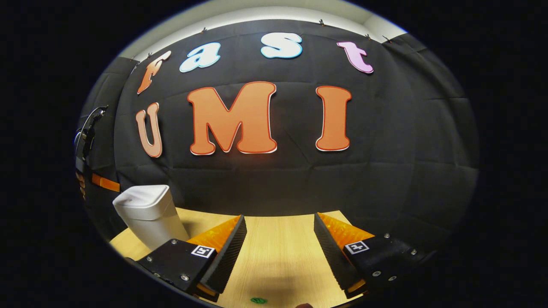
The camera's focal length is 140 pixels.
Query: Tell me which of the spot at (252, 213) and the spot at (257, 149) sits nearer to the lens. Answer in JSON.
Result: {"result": "spot at (257, 149)"}
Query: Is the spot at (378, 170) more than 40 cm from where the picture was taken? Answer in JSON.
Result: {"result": true}
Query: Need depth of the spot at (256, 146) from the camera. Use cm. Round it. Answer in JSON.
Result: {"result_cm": 53}
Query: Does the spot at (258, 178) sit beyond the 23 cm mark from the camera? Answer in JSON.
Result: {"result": true}
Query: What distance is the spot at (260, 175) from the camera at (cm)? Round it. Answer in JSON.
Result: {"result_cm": 56}
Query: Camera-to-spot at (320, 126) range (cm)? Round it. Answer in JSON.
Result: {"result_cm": 52}
